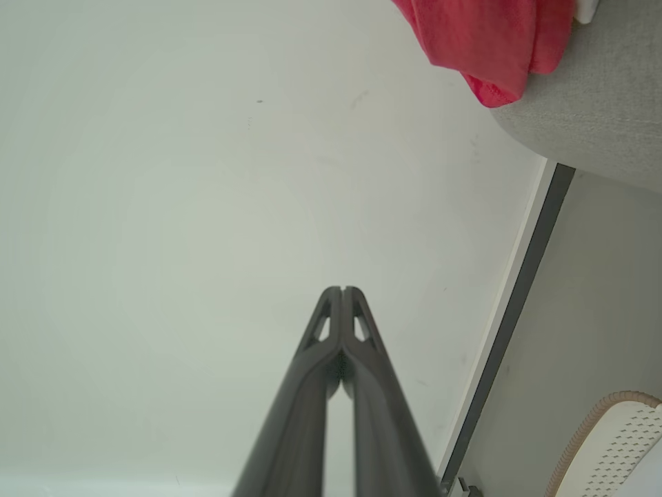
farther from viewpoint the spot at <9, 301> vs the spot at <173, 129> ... The spot at <9, 301>.
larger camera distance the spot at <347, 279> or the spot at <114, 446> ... The spot at <114, 446>.
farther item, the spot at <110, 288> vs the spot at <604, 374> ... The spot at <110, 288>.
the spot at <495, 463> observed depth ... 80.3cm.
